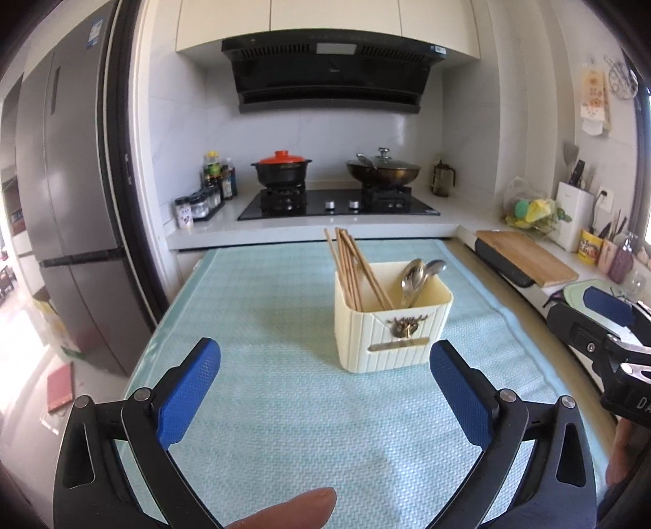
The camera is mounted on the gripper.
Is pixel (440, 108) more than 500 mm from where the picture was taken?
yes

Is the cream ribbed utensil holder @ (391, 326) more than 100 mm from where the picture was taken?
yes

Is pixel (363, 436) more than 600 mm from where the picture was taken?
no

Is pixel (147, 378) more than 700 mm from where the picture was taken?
no

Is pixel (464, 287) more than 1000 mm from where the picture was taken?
no

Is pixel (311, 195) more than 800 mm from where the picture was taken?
yes

